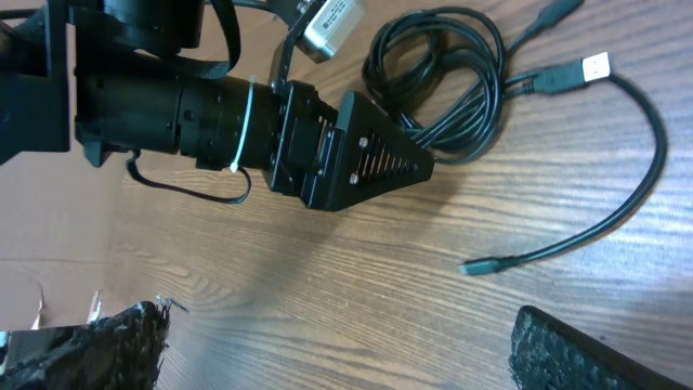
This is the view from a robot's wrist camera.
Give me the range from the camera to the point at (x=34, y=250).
30.1 inches
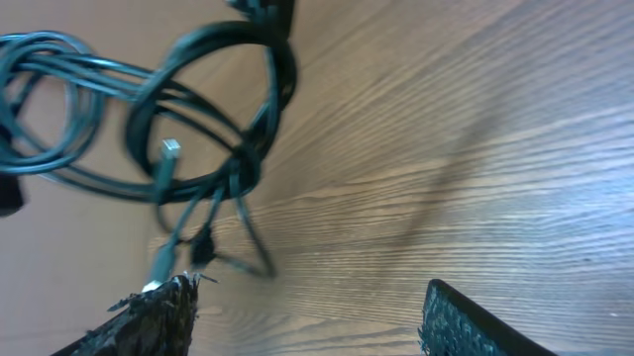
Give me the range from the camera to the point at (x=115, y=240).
35.0 inches
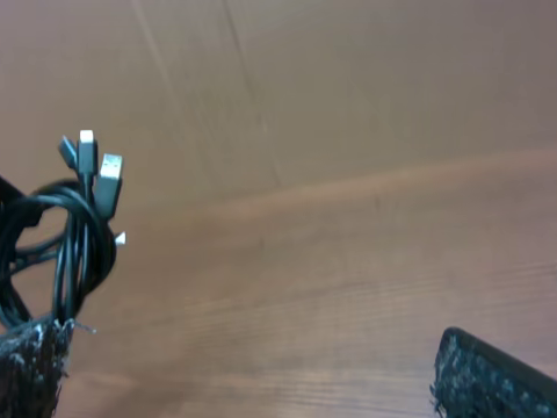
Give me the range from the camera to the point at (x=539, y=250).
16.0 inches
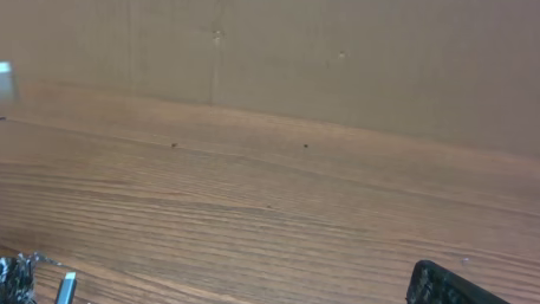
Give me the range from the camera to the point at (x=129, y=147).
19.2 inches
